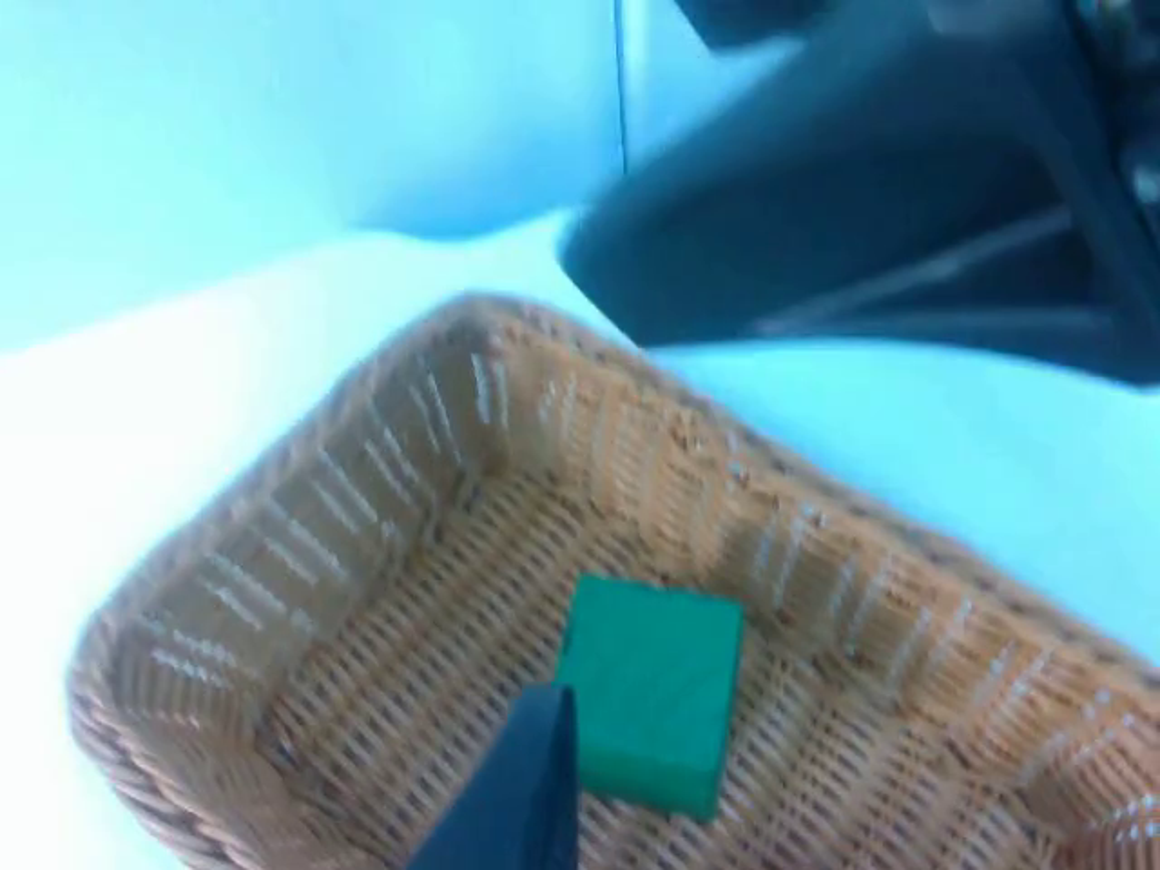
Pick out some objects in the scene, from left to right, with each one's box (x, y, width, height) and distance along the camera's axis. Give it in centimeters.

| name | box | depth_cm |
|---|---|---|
| brown wicker basket | [69, 297, 1091, 573] | 36.9 |
| green cube | [556, 576, 187, 245] | 30.6 |

